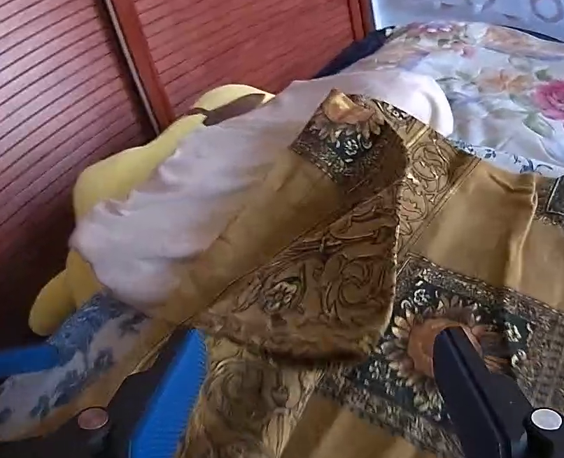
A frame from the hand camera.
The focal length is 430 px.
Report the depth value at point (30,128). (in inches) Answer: About 25.2 inches
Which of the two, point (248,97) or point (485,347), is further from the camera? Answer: Point (248,97)
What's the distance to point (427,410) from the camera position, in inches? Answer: About 6.9 inches
